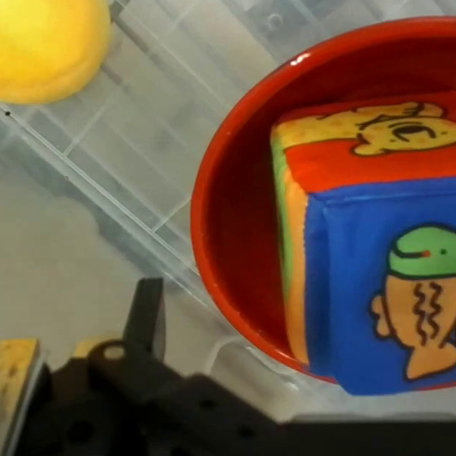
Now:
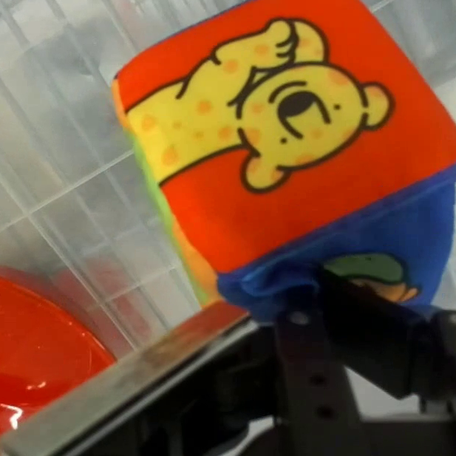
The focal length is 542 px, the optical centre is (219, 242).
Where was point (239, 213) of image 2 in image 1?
moved
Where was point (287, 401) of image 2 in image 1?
on the gripper
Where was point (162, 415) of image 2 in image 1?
on the gripper
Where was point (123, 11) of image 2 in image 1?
out of view
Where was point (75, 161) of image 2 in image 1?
out of view
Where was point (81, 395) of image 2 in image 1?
on the gripper
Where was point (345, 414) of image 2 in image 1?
on the gripper
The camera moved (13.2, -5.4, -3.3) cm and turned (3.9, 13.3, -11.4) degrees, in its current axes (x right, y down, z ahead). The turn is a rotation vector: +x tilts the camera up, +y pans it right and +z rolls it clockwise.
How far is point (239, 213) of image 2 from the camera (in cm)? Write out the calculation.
In image 1: it moved, so can't triangulate
Depth ≈ 14.1 cm
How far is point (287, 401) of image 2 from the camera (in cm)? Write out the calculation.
In image 1: it moves with the camera, so can't triangulate
Depth ≈ 9.1 cm
